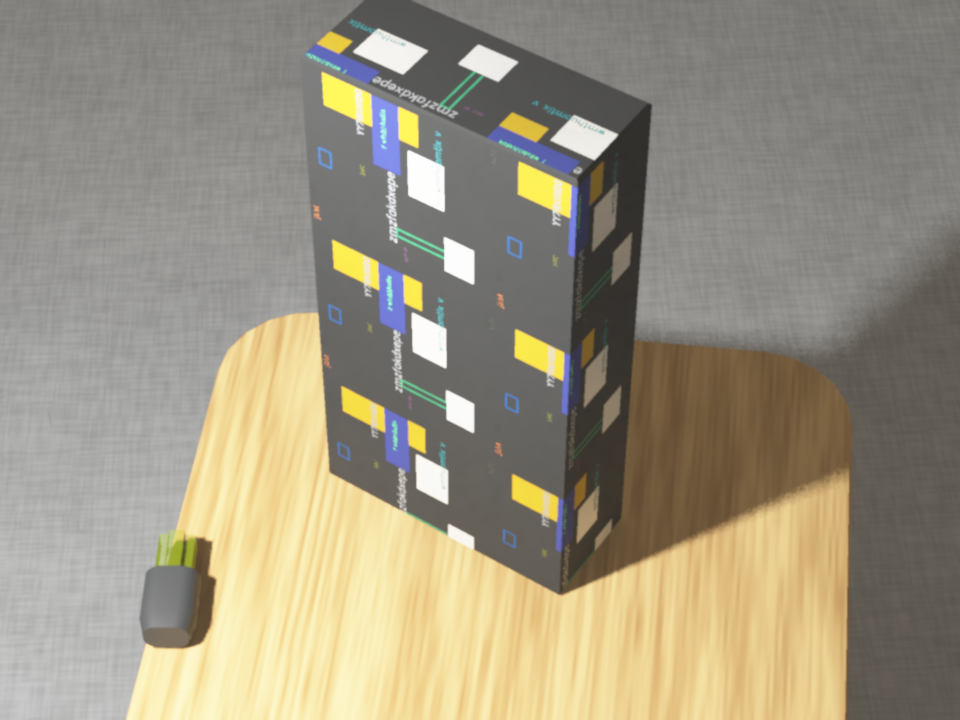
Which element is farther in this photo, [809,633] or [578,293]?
[809,633]

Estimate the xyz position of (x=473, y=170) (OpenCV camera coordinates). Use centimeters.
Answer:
(-0.2, -5.1, 63.4)

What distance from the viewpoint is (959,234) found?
1152 mm

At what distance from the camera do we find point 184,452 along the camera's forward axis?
3.464 feet

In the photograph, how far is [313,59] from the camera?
64.5cm

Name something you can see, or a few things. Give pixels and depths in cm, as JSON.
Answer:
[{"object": "box", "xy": [475, 281], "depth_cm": 66.6}]

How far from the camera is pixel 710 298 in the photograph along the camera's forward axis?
112.2 cm

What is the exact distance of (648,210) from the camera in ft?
3.816

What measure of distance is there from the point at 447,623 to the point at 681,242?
0.446 meters

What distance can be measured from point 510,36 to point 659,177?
0.436 feet

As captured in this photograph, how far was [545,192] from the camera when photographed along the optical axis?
623 millimetres

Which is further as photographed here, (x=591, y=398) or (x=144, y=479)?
(x=144, y=479)

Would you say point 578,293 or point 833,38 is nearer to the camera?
point 578,293

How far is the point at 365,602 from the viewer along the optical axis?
744mm

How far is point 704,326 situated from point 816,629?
1.265 feet

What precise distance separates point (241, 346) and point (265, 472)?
0.059 m

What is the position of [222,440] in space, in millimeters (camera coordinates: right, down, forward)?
(-87, 27, 790)

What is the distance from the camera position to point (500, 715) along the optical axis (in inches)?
28.17
